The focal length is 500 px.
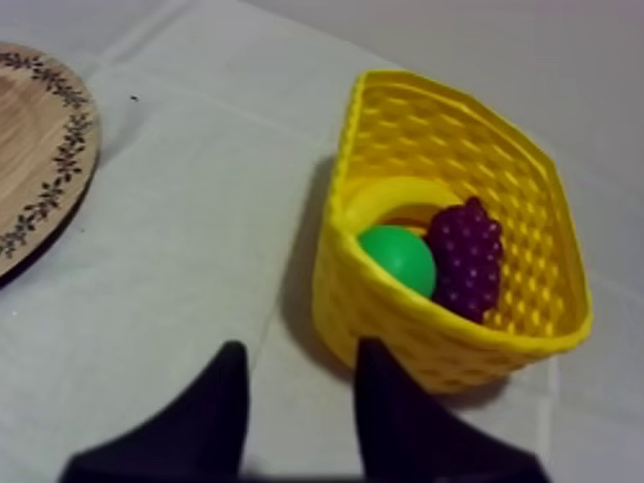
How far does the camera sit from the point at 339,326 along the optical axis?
277 millimetres

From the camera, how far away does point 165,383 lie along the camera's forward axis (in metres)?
0.27

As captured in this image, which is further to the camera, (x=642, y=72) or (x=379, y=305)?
(x=642, y=72)

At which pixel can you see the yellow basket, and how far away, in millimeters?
[518, 193], 390 millimeters

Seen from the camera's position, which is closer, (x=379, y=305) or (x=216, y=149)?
(x=379, y=305)

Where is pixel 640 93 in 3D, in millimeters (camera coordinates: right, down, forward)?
(421, -197, 543)

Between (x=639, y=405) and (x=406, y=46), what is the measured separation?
482mm

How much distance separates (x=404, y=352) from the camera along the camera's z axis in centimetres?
25.8

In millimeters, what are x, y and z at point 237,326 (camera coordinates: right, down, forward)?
(-53, 53, 304)

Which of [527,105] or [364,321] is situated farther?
[527,105]

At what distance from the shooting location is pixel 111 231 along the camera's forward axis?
31.3 centimetres

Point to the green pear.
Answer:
(396,260)

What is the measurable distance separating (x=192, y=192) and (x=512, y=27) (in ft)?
1.43

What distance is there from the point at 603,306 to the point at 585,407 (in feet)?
0.42

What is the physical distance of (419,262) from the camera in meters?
0.32

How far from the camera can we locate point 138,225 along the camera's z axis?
0.32 m

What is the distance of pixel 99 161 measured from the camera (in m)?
0.35

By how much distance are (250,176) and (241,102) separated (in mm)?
95

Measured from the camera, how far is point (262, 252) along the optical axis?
13.57 inches
